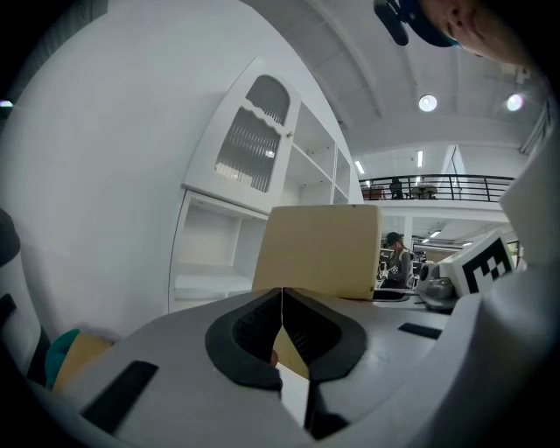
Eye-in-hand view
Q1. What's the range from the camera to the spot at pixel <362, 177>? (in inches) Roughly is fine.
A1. ~194 in

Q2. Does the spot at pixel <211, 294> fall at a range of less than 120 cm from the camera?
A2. Yes

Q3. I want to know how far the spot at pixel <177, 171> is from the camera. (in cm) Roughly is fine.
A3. ~30 cm

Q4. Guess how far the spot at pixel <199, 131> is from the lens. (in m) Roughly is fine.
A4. ~0.34 m

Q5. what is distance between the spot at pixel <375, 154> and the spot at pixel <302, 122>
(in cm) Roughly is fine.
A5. ~582 cm

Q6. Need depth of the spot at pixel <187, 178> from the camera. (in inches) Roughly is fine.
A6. ~10 in

